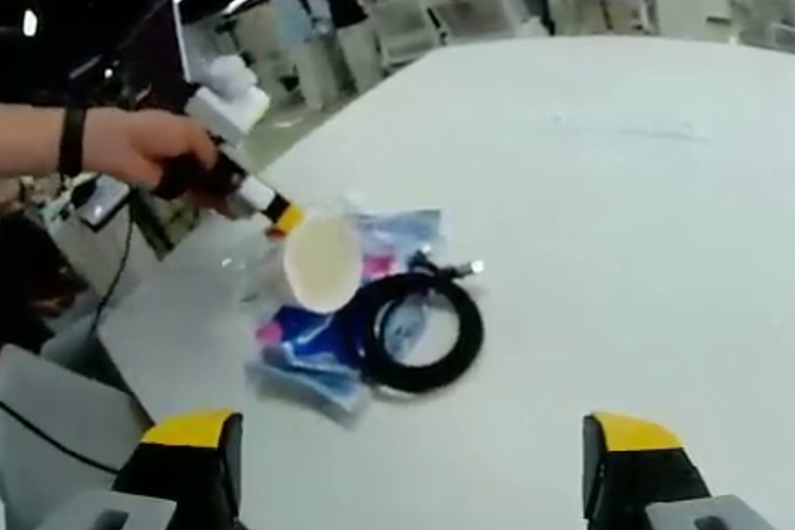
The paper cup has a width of 7 centimetres.
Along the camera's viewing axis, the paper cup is 29 centimetres out.
